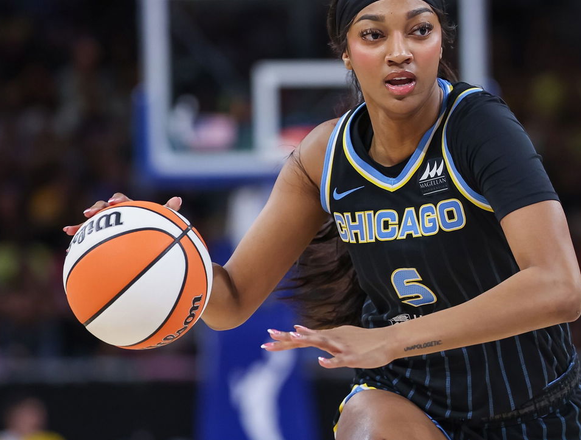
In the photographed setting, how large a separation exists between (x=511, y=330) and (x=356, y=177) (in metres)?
1.17

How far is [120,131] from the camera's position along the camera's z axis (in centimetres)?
2336

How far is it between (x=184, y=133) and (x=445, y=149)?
32.4 ft

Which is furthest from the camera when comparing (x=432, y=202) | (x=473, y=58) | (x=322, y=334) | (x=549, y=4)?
(x=549, y=4)

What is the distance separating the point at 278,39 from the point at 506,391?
420 inches

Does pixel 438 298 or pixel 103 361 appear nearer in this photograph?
pixel 438 298

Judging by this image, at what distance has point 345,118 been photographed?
662cm

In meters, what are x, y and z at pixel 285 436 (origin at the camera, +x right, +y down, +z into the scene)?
(-0.04, 1.50, 15.04)

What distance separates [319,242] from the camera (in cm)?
717

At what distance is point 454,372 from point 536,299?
3.48ft

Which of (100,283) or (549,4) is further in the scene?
(549,4)

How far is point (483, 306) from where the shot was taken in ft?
17.1

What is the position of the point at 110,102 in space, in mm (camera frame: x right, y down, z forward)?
(-2003, -1310, 24085)

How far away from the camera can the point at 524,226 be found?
537 cm

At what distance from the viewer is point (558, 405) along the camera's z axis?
6.30 meters

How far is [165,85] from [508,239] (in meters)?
10.3

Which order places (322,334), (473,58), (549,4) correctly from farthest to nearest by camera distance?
(549,4)
(473,58)
(322,334)

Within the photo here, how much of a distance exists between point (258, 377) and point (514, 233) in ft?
32.6

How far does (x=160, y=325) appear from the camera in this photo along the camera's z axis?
6156mm

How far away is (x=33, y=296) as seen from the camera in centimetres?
1941

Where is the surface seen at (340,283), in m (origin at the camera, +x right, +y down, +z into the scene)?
(0.17, 0.21, 7.12)

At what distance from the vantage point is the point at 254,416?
15142mm
